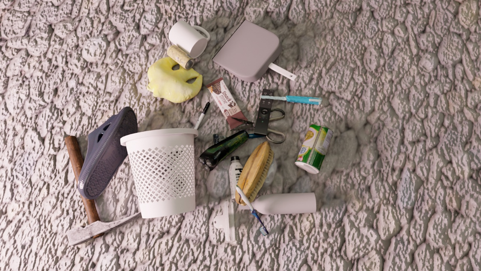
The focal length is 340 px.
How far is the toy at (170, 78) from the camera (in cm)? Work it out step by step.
Edge pixels: (148, 79), (202, 79)
Real size across the view: about 15.9 cm
Apparent size = 202 - 148 = 54 px
Distance = focal length * real size / apparent size = 340 * 15.9 / 54 = 100.1 cm
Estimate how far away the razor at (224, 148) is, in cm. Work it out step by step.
Edge pixels: (204, 165), (245, 130)
Real size across the view: about 14.7 cm
Apparent size = sqrt((245 - 204)^2 + (165 - 130)^2) = 54 px
Distance = focal length * real size / apparent size = 340 * 14.7 / 54 = 92.6 cm
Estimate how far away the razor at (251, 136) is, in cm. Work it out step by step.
Edge pixels: (213, 142), (263, 135)
Real size across the view: about 14.2 cm
Apparent size = sqrt((263 - 213)^2 + (142 - 135)^2) = 50 px
Distance = focal length * real size / apparent size = 340 * 14.2 / 50 = 96.6 cm
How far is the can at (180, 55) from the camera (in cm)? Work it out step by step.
Edge pixels: (168, 47), (192, 66)
Real size across the view: about 9.0 cm
Apparent size = sqrt((192 - 168)^2 + (66 - 47)^2) = 31 px
Distance = focal length * real size / apparent size = 340 * 9.0 / 31 = 98.7 cm
